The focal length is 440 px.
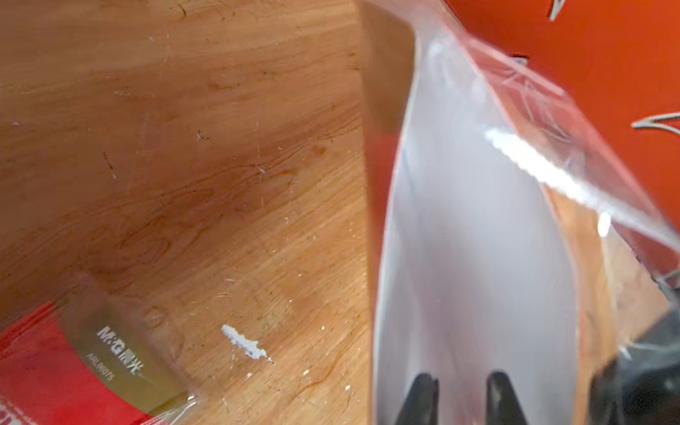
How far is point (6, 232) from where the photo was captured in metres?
0.26

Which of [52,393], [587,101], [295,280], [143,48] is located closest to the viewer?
[52,393]

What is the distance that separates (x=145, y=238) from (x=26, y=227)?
0.161ft

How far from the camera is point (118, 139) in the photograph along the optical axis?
0.983 feet

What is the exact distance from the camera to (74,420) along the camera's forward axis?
0.24m

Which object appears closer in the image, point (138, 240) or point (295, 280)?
point (138, 240)

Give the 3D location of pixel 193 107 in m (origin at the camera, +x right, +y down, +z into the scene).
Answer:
(-0.094, -0.068, 0.325)

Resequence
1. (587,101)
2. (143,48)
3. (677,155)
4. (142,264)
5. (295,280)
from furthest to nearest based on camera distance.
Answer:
(587,101) → (677,155) → (143,48) → (295,280) → (142,264)

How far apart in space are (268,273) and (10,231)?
12.1cm

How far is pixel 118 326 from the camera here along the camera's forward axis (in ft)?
0.84

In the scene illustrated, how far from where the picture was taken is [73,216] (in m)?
0.28

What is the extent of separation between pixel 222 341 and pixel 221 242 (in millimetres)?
54

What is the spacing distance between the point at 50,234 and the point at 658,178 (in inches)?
22.29

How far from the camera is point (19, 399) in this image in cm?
23.3

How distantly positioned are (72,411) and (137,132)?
14.2 cm

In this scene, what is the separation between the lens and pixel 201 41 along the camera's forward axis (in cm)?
34.7

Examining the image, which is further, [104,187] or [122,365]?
[104,187]

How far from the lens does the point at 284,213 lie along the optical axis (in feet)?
1.05

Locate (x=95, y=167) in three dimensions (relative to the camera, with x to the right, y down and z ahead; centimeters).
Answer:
(-13.0, -2.7, 28.9)

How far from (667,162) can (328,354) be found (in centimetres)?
44.4

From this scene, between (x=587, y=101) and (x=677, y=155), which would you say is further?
(x=587, y=101)

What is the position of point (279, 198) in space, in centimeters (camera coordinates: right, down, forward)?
(-3.7, -1.1, 32.2)

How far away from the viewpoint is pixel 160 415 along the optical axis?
0.821 feet
